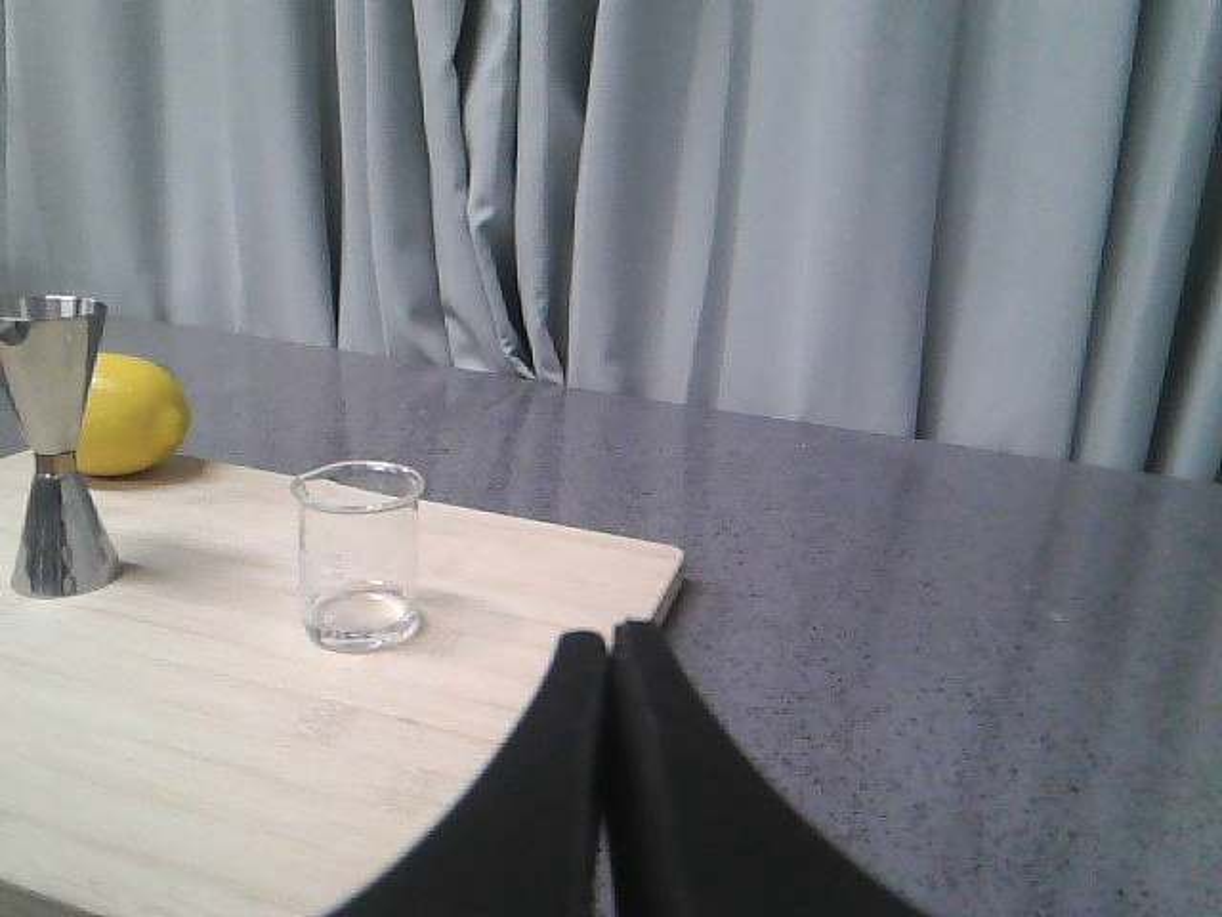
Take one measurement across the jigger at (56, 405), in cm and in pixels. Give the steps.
Actual span ≈ 12.1 cm
Edges: (51, 297), (66, 594)
Apparent span = sqrt((66 - 51)^2 + (594 - 297)^2) = 297 px
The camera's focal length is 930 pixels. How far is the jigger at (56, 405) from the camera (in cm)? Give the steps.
Depth = focal length * actual span / apparent span = 930 * 12.1 / 297 = 37.9 cm
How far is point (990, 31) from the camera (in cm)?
67.1
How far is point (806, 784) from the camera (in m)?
0.331
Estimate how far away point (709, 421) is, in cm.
74.3
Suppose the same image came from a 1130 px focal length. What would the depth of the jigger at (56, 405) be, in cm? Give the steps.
Depth = focal length * actual span / apparent span = 1130 * 12.1 / 297 = 46.0 cm
